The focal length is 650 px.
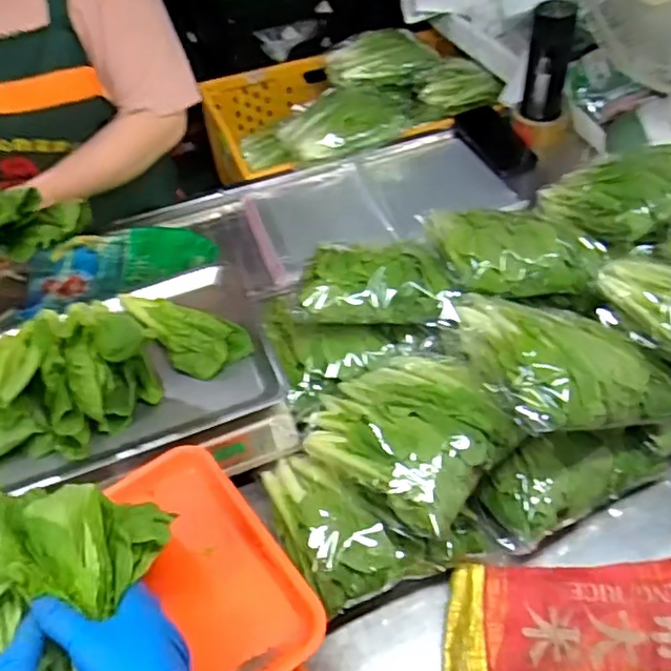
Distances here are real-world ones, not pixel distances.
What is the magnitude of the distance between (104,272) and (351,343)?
46.3 cm

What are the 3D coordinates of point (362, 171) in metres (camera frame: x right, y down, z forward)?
(0.048, -0.294, 1.168)

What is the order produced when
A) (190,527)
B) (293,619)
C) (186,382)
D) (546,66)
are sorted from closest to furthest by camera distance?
1. (293,619)
2. (190,527)
3. (186,382)
4. (546,66)

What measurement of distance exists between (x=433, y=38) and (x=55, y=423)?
4.580ft

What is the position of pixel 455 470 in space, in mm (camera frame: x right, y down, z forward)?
(111, 125, 596)

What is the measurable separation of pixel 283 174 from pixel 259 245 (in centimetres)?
20.3

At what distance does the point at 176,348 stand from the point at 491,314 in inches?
13.71

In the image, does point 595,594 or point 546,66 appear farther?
point 546,66

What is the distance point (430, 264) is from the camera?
774mm

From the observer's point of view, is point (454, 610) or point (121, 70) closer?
point (454, 610)

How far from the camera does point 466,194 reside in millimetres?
1094

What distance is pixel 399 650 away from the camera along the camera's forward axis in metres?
0.601

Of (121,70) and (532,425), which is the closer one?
(532,425)

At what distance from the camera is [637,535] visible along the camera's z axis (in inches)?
26.86

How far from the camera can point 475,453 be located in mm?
612

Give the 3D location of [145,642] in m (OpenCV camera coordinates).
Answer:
(-0.124, 0.200, 0.421)

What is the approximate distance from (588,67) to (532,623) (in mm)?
1101

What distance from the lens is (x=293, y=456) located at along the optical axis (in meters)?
0.715

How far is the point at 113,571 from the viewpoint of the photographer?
1.531 feet

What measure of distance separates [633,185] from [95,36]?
729 millimetres

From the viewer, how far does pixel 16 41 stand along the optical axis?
0.842 m

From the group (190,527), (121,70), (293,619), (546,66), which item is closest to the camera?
(293,619)

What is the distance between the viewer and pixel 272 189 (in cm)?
113.8
